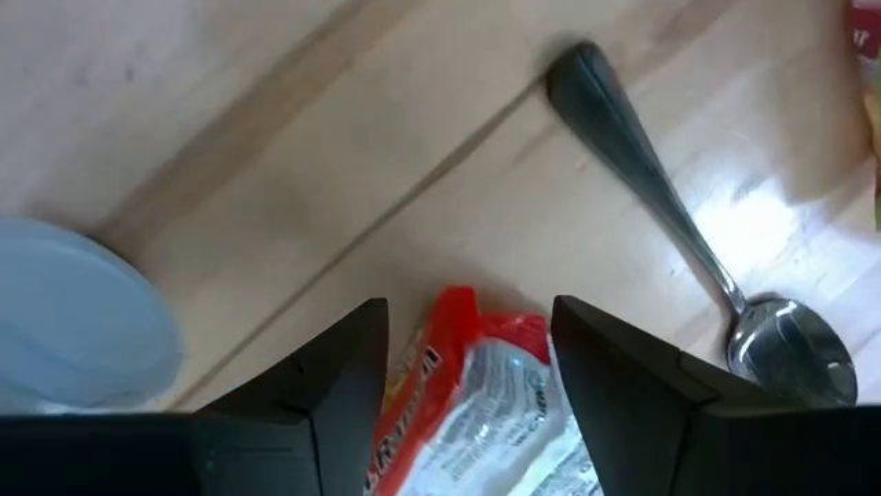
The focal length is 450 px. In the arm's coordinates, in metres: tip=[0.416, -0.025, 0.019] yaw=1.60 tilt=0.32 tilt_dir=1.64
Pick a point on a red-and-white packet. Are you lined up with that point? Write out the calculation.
Red-and-white packet: at (475, 405)
Spot straight below the gripper: (460, 297)
Offset right in the image ≈ -0.003 m
Offset up in the image ≈ -0.021 m
Image right, in the arm's axes = (cos(yaw), sin(yaw)) = (cos(1.60), sin(1.60)) = (-0.029, 1.000)
Image up, in the arm's axes = (-sin(yaw), cos(yaw)) = (-1.000, -0.029)
Move = offset right × image right + offset up × image up = -0.003 × (-0.029, 1.000) + (-0.021) × (-1.000, -0.029) = (0.021, -0.002) m
New position = tip + move = (0.416, -0.025) + (0.021, -0.002) = (0.437, -0.027) m
Length of the move = √(0.021² + (-0.002)²) = 0.021 m
Lined up (within 0.02 m)? 0.021 ≥ 0.02, so no
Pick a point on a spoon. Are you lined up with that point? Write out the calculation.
Spoon: at (661, 207)
Spot straight below the gripper: (460, 297)
Offset right in the image ≈ 0.075 m
Offset up in the image ≈ 0.016 m
Image right, in the arm's axes = (cos(yaw), sin(yaw)) = (cos(1.60), sin(1.60)) = (-0.029, 1.000)
Image up, in the arm's axes = (-sin(yaw), cos(yaw)) = (-1.000, -0.029)
Move = offset right × image right + offset up × image up = 0.075 × (-0.029, 1.000) + 0.016 × (-1.000, -0.029) = (-0.018, 0.075) m
New position = tip + move = (0.416, -0.025) + (-0.018, 0.075) = (0.398, 0.050) m
Length of the move = √((-0.018)² + 0.075²) = 0.077 m
Lined up (within 0.02 m)? 0.077 ≥ 0.02, so no
